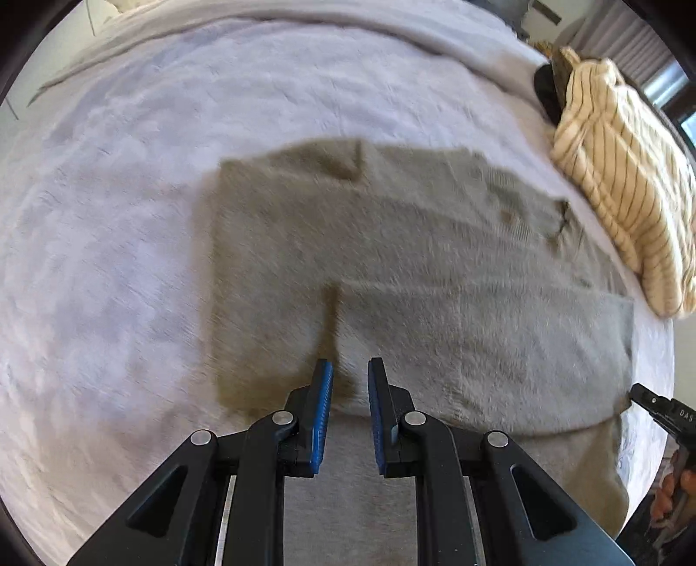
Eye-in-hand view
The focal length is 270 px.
(1) What distance is pixel (208, 507) from the camera at?
Solution: ~4.7 centimeters
(2) What distance is pixel (183, 229) from the camera at?
Solution: ~13.3 centimeters
(3) What distance is pixel (299, 280) from the camera at?
Solution: ~14.0 centimeters
(4) What distance is pixel (310, 335) from the camera at?
Solution: ~13.3 centimeters
(5) What distance is pixel (222, 314) from the camera at?
Solution: ~12.8 centimeters
(6) What distance is pixel (259, 180) from the camera at?
Solution: ~14.9 centimeters
(7) Could you estimate how far pixel (358, 477) is from the camera?
Solution: ~11.4 centimeters
(8) How distant is pixel (299, 280) from pixel (358, 477)?
Solution: ~10.9 centimeters
